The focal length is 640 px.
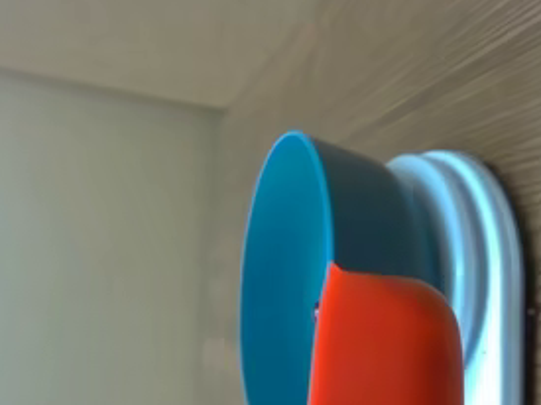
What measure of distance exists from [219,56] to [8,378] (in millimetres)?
626

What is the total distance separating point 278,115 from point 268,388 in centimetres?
44.6

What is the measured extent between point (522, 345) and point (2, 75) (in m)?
0.975

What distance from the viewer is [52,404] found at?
3.472 feet

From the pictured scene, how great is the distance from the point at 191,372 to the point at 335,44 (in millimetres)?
706

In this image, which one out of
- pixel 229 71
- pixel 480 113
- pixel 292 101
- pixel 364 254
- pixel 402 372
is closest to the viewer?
pixel 402 372

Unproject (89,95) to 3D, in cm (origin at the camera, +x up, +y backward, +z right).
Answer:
(17.4, -108.5, -29.4)

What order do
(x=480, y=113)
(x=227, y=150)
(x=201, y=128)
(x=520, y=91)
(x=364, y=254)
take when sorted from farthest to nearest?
(x=201, y=128)
(x=227, y=150)
(x=480, y=113)
(x=520, y=91)
(x=364, y=254)

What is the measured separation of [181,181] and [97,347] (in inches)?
12.39

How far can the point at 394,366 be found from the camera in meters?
0.114

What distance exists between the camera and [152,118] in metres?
1.115

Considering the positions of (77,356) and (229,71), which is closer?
(229,71)

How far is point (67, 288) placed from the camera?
3.530 feet

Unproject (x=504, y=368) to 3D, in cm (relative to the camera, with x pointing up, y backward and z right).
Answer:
(-7.5, -27.7, 10.6)

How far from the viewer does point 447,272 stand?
0.290 metres

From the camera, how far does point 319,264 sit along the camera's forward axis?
414mm

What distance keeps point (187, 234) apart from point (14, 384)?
14.64 inches

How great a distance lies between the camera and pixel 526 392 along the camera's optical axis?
0.286m

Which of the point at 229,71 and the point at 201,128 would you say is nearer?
the point at 229,71

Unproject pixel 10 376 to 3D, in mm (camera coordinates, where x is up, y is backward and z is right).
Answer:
(-284, -1048, -421)

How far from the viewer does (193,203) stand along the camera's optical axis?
1.135m

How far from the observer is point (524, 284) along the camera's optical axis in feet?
0.976

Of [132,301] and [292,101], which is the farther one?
[132,301]
